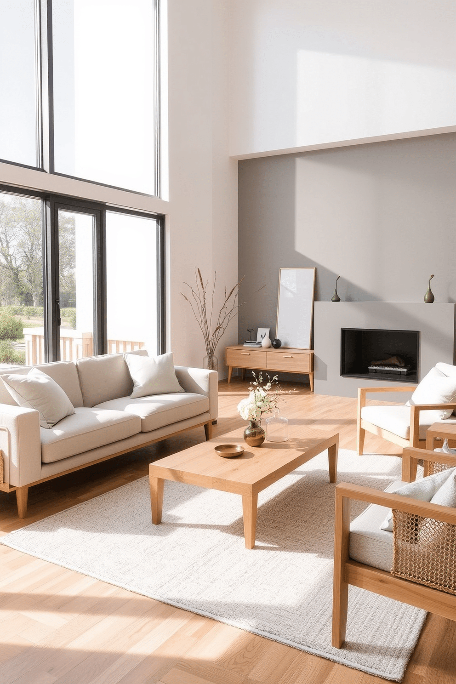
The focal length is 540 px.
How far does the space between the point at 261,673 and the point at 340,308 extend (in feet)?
18.1

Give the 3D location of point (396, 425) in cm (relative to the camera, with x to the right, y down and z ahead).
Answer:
(123, 61, 395)

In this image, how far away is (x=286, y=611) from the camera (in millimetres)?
2270

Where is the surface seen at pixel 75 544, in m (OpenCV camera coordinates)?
(-0.82, 1.08, 2.88)

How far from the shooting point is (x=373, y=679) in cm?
188

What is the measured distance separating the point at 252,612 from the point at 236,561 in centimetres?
44

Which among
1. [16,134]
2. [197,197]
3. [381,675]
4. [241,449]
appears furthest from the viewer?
[197,197]

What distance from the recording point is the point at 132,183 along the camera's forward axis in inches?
256

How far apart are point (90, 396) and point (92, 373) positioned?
19cm

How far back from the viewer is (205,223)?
7.60 metres

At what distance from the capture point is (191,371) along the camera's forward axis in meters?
4.95

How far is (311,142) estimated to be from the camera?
7.28 m

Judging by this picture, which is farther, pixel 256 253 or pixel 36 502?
pixel 256 253

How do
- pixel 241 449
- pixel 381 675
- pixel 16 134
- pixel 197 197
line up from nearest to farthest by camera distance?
pixel 381 675 < pixel 241 449 < pixel 16 134 < pixel 197 197

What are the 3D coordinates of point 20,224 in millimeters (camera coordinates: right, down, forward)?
(-1926, -1094, 5016)

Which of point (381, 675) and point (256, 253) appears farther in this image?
point (256, 253)

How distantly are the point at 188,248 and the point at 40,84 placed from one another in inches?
110

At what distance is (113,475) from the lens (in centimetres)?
401

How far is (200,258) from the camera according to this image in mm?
7562

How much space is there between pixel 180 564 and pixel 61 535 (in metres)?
0.75

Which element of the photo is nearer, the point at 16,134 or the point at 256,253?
the point at 16,134

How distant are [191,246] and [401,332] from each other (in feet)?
9.83

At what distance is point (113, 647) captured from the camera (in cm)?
206
